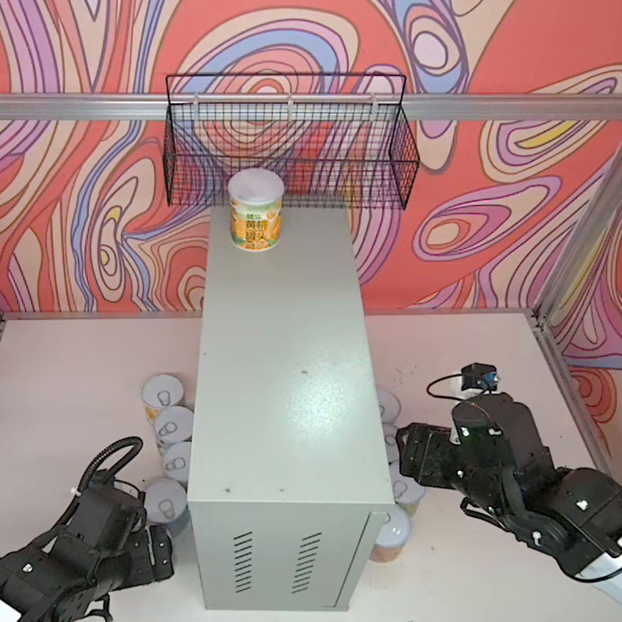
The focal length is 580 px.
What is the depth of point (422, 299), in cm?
127.2
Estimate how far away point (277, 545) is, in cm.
66.6
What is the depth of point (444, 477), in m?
0.660
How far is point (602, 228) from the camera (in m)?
1.093
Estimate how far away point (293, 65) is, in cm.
90.5
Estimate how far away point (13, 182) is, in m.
1.031
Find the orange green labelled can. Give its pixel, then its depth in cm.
(389, 547), 85.2 cm
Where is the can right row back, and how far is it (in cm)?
(390, 408), 101.4 cm
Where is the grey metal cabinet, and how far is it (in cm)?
(290, 487), 58.8 cm
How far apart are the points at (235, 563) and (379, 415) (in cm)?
25.5
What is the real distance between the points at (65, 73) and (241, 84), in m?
0.275
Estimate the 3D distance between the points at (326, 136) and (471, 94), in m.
0.238
